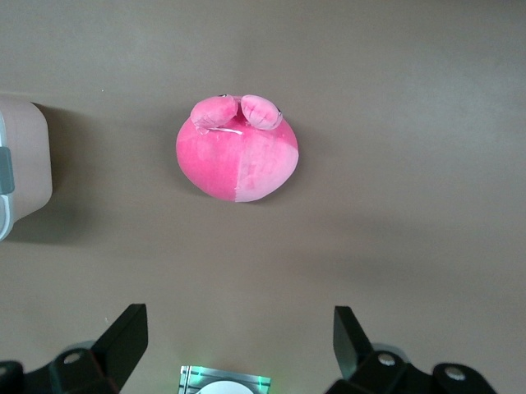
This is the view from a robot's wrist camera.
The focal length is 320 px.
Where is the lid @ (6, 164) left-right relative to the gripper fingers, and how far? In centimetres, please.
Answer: 34.2 left
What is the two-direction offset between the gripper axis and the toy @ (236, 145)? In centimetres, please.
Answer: 2.5 left, 9.9 up
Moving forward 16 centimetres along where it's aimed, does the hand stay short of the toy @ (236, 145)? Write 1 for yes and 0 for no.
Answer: 1
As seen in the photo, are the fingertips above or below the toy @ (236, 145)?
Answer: below
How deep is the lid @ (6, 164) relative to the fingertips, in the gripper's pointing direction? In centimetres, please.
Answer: 28.2
